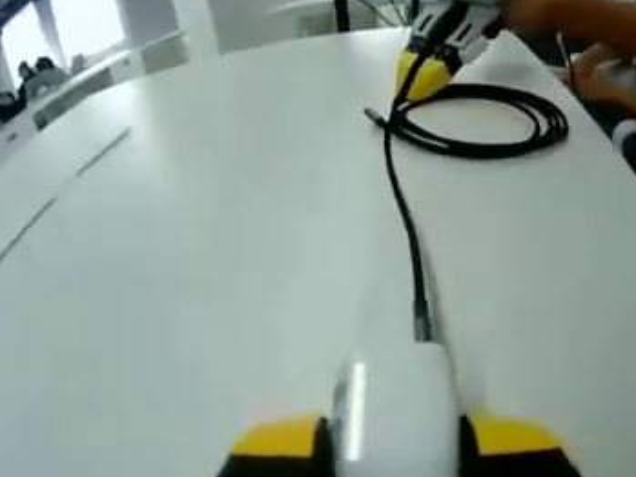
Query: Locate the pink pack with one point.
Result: The camera can't see the pink pack from here.
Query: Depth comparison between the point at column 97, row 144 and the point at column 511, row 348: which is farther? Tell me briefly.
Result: The point at column 97, row 144, I'd say.
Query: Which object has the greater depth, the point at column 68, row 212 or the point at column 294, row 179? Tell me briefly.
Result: The point at column 68, row 212 is the more distant one.
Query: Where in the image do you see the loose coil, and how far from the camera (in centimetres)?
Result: column 480, row 122, 29.3 centimetres
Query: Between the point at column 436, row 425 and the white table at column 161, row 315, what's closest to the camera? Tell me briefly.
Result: The closer one is the point at column 436, row 425.
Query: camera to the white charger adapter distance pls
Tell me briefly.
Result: Roughly 9.0 centimetres.
